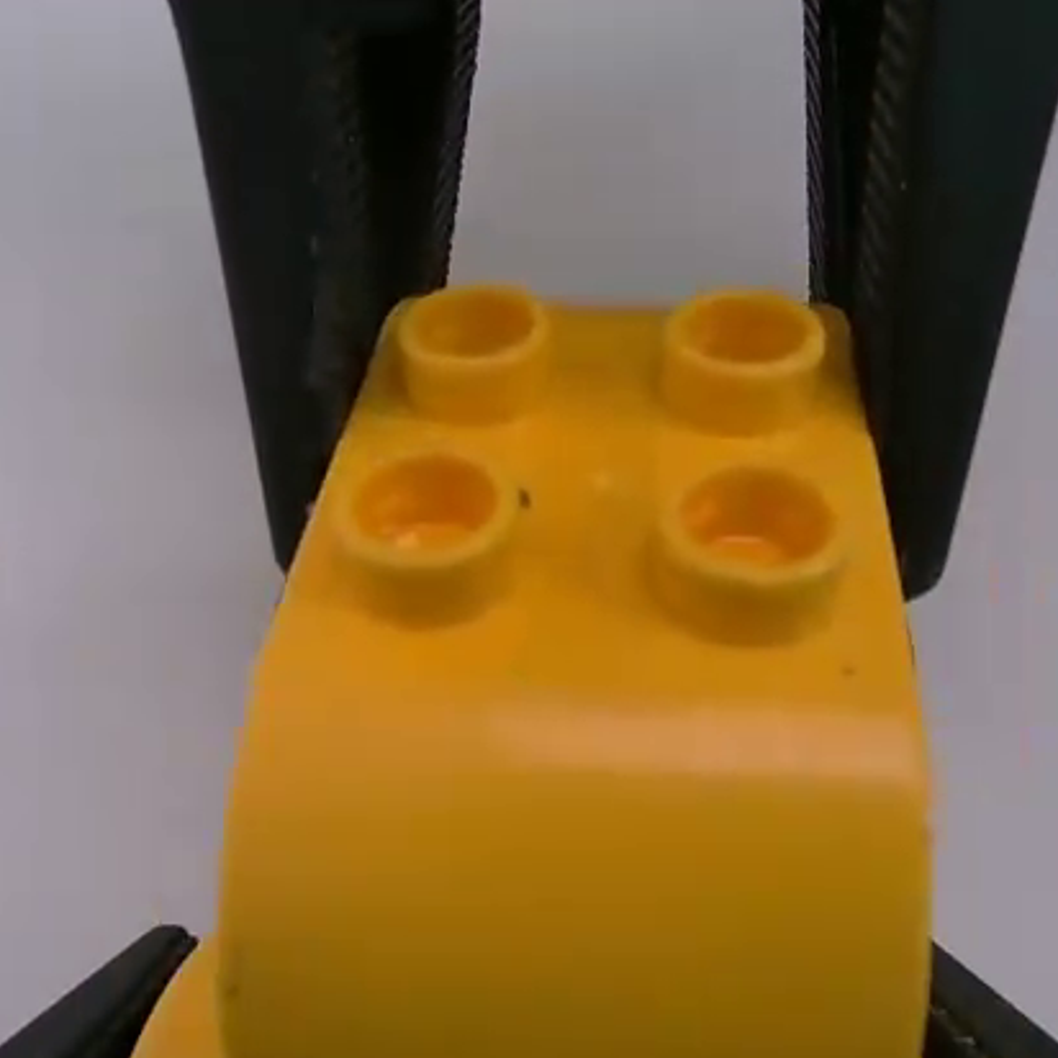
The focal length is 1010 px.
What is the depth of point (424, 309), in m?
0.067
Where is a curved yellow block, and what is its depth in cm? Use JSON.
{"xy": [576, 910], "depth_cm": 4.5}
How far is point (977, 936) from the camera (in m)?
0.105
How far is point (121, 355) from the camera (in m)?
0.164
